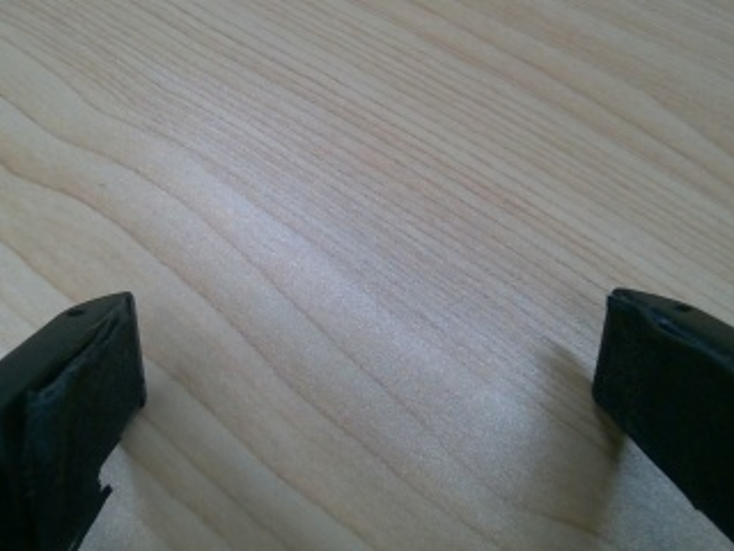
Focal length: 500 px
(1) Point <414, 42> is further than point <576, 255> by how much?
[1] 5 mm
[2] 17 mm
[3] 31 mm
[4] 9 mm
Solution: 3
(2) Where along the depth axis is point <489, 177>, counting from the camera?
[1] 127 mm
[2] 46 mm
[3] 76 mm
Solution: 1
(3) Quick one: depth of point <115, 331>?
[1] 49 mm
[2] 34 mm
[3] 71 mm
Solution: 3
(4) Is point <283, 483> further away from the camera than point <106, 175>?
[1] No
[2] Yes
Solution: 1
(5) Give an estimate of the distance between point <106, 175> and point <489, 177>.
[1] 95 mm
[2] 62 mm
Solution: 1
